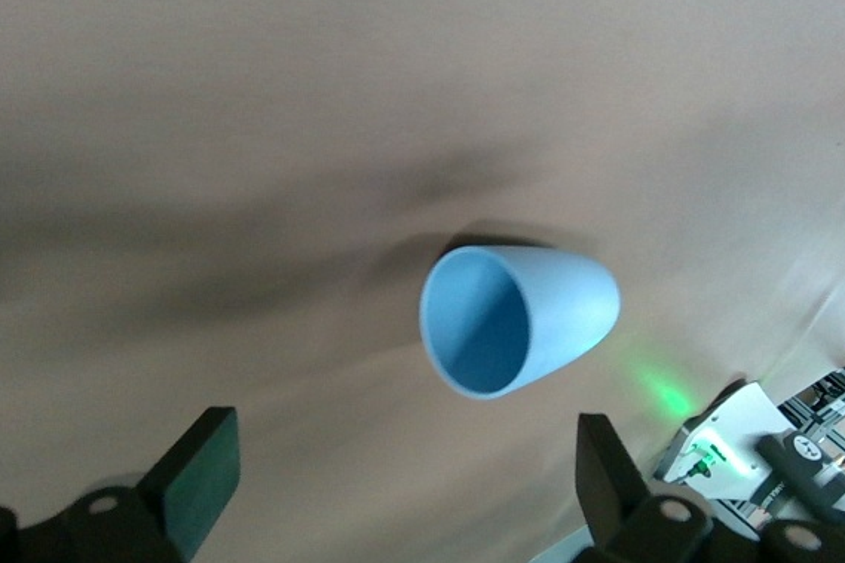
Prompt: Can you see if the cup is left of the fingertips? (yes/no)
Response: No

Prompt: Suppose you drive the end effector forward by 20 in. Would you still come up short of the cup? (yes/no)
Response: No

